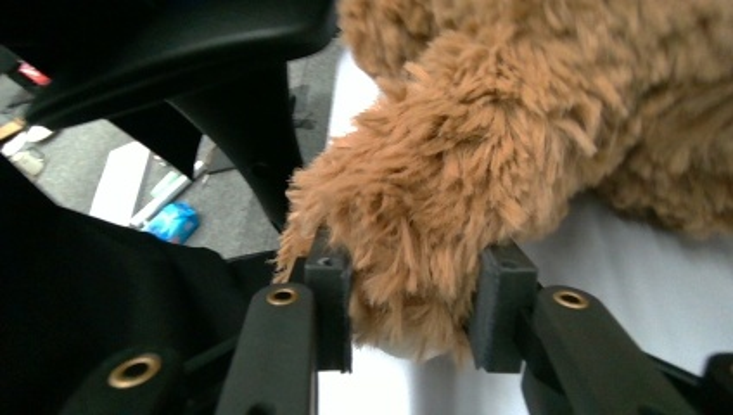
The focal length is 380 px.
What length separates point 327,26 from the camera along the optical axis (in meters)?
0.211

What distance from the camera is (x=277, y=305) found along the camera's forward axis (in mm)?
65

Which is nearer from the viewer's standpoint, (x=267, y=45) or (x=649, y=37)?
(x=649, y=37)

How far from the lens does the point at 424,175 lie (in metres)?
0.076

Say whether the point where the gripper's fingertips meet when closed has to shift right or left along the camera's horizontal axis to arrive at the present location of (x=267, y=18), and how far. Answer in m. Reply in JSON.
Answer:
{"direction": "left", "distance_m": 0.066}

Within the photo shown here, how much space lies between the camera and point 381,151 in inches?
3.10

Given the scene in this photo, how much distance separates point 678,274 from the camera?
11.0 cm

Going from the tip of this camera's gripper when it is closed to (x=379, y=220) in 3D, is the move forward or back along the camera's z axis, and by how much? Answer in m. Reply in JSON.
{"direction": "back", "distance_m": 0.037}

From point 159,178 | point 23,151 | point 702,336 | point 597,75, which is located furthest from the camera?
point 23,151

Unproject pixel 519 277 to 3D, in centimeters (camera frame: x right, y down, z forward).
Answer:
(2.8, 1.3, 6.9)

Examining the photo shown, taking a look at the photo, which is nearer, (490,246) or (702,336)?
(490,246)

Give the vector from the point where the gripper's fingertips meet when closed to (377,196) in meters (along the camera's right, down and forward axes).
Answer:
(-0.007, -0.009, -0.037)

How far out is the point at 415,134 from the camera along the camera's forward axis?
0.077m

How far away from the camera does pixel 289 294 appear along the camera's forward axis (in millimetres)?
69

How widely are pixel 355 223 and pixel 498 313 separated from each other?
32 mm

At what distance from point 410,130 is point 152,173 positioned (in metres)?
1.601

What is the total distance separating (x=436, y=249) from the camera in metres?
0.076

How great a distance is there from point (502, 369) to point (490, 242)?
0.025 m

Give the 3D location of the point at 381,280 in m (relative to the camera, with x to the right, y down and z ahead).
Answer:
(0.003, 0.015, 0.074)

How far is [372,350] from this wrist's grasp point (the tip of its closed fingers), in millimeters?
46

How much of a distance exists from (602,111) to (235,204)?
1.232 metres

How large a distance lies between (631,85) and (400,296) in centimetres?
7.3

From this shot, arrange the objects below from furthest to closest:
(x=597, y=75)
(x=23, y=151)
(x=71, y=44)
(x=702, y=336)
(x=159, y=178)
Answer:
(x=23, y=151) → (x=159, y=178) → (x=71, y=44) → (x=702, y=336) → (x=597, y=75)

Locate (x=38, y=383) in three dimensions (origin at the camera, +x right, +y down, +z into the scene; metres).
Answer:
(-0.151, 0.081, 0.173)

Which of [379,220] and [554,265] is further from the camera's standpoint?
[554,265]

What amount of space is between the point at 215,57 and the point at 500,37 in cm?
19.4

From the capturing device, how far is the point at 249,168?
13.36 inches
